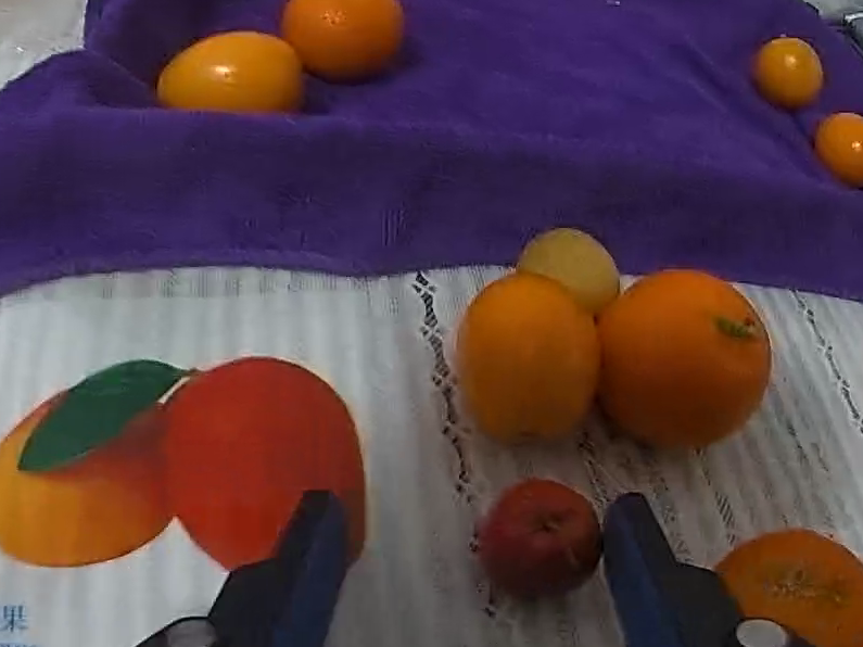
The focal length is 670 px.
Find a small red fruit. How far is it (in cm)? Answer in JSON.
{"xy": [536, 543], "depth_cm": 11.5}
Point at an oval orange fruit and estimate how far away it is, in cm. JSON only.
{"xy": [687, 356], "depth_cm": 13.2}
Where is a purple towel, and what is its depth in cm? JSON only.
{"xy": [572, 77], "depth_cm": 24.2}
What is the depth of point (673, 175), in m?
0.164
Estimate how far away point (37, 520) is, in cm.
10.8
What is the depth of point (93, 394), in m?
0.128
